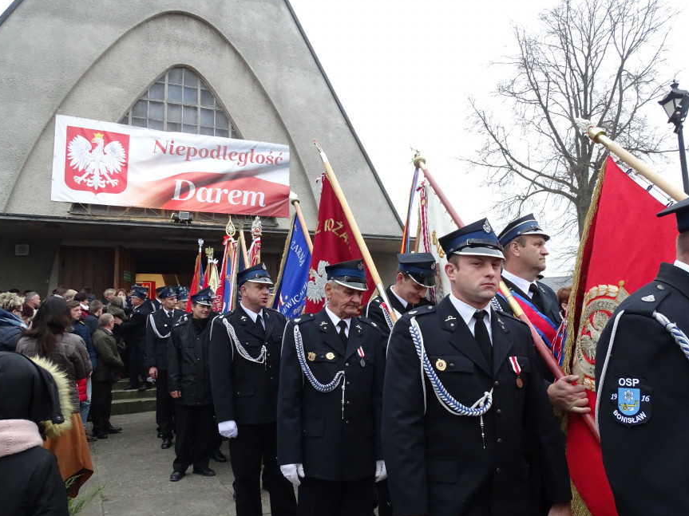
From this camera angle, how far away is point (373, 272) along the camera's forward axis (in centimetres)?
426

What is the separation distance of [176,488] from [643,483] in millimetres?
5692

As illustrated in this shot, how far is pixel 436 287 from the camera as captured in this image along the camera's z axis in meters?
4.37

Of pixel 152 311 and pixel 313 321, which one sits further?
pixel 152 311

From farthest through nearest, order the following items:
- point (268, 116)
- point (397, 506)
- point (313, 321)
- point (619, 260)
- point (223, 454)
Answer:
point (268, 116) > point (223, 454) > point (313, 321) > point (619, 260) > point (397, 506)

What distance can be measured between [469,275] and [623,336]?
106 centimetres

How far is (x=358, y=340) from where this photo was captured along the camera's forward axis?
3.73m

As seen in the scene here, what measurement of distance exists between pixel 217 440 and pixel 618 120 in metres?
17.7

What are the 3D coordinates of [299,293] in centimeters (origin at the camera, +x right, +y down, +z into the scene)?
(-46, 36, 570)

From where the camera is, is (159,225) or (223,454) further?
(159,225)

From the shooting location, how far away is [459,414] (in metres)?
2.43

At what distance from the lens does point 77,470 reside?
164 inches

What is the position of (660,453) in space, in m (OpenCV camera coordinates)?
(0.85, 0.53, 1.47)

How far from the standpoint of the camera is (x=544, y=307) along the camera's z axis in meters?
3.58

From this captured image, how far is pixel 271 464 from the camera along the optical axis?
4.66m

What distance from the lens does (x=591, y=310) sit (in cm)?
276

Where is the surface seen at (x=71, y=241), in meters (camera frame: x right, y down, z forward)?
(-6.95, -0.43, 14.23)

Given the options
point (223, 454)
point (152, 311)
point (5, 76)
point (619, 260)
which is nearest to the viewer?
point (619, 260)

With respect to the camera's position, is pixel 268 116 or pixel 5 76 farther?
pixel 268 116

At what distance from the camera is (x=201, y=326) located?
7.29 meters

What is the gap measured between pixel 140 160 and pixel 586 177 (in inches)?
560

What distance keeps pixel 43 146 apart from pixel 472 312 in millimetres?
14028

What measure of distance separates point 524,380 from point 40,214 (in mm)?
13763
